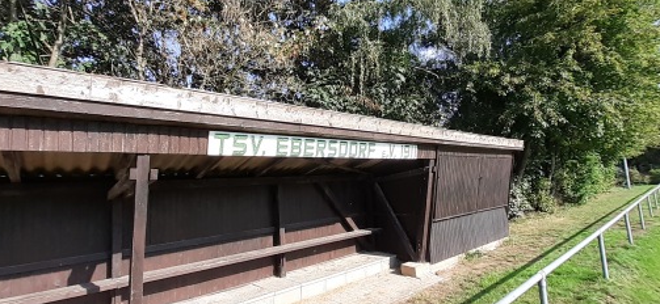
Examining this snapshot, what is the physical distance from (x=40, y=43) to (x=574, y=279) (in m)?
10.7

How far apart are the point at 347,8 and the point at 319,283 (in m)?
8.73

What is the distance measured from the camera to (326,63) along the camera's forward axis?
13.4 metres

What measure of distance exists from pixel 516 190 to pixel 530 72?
393 cm

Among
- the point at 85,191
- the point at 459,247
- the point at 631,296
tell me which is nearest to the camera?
the point at 85,191

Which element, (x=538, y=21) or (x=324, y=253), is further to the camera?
(x=538, y=21)

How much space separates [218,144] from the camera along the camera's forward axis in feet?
12.8

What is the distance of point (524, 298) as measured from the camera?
584cm

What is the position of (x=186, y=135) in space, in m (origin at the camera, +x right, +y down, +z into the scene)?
(-1.24, -0.14, 3.74)

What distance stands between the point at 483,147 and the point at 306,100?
18.2ft

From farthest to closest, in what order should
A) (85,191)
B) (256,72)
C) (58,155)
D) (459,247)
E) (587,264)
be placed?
(256,72)
(459,247)
(587,264)
(85,191)
(58,155)

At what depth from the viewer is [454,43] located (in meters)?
13.6

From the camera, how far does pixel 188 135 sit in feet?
12.3

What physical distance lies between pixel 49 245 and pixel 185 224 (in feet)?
5.06

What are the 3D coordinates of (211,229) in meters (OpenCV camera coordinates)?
(-1.60, 1.06, 5.83)

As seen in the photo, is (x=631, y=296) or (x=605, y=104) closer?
(x=631, y=296)

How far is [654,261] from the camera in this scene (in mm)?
7409

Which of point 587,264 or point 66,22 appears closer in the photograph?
point 587,264

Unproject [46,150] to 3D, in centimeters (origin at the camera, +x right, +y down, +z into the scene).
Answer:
(-195, -1, 295)

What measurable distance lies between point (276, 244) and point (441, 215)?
10.4ft

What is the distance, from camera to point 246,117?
4014 millimetres

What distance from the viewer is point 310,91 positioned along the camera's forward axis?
1253cm

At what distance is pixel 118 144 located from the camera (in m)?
3.32
